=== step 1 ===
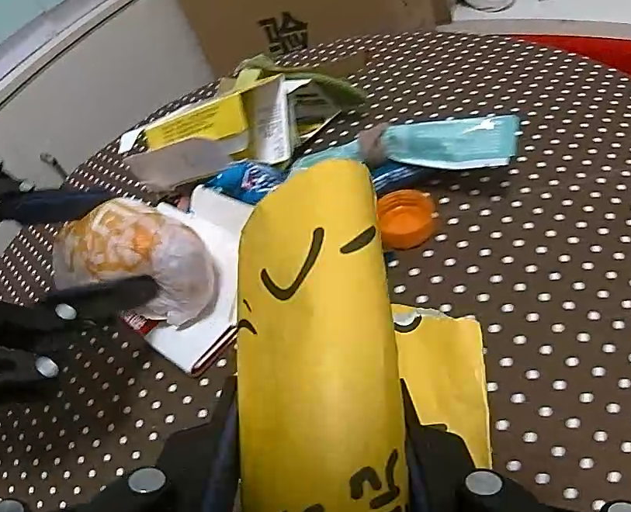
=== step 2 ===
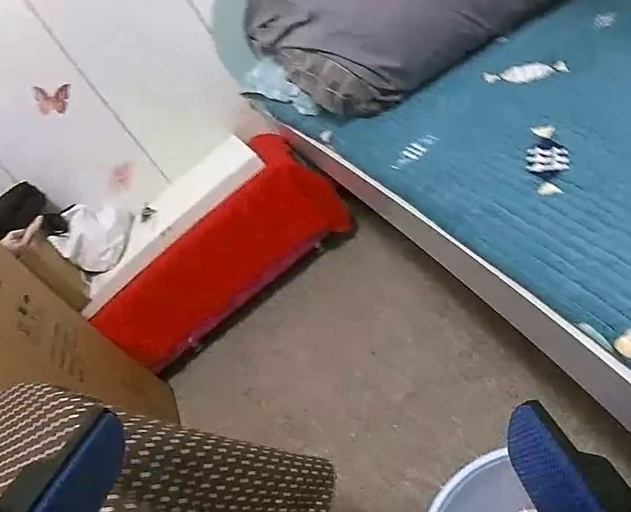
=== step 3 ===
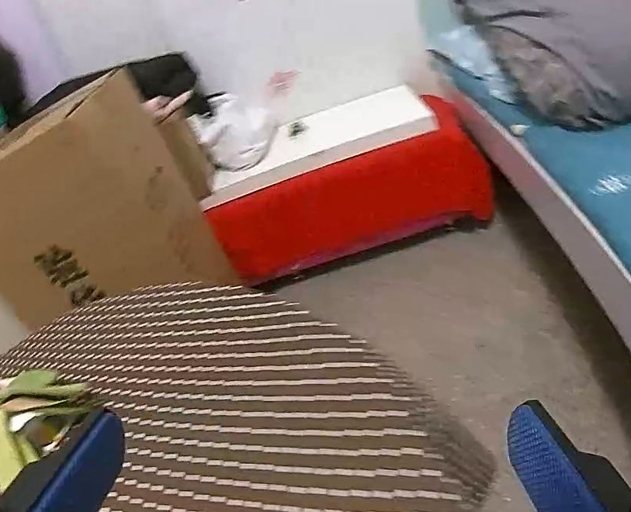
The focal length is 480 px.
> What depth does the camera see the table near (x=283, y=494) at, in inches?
About 9.2 in
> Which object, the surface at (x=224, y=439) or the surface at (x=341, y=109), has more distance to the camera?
The surface at (x=341, y=109)
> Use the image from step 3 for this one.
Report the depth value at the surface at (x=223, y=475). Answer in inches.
About 10.0 in
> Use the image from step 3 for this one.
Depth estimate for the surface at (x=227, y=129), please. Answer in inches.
About 51.0 in
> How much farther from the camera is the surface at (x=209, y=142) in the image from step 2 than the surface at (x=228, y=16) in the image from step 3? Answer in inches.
9.2 in
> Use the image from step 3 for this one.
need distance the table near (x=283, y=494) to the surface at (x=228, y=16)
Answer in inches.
About 54.8 in
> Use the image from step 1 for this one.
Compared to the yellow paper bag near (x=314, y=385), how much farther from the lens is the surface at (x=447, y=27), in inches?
About 41.0 in
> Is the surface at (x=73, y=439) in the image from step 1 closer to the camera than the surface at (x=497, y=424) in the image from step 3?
Yes
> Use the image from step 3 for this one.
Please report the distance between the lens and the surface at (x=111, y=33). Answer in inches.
About 50.5 in
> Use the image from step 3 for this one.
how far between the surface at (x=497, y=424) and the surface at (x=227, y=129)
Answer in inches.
About 40.3 in
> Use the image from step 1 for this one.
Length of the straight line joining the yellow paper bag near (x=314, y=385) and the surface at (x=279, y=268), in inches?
About 1.1 in
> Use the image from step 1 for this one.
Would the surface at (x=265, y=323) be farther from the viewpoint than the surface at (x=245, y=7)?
No
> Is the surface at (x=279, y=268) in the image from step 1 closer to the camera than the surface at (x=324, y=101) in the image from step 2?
Yes
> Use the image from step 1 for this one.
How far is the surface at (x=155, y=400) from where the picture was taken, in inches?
About 8.2 in
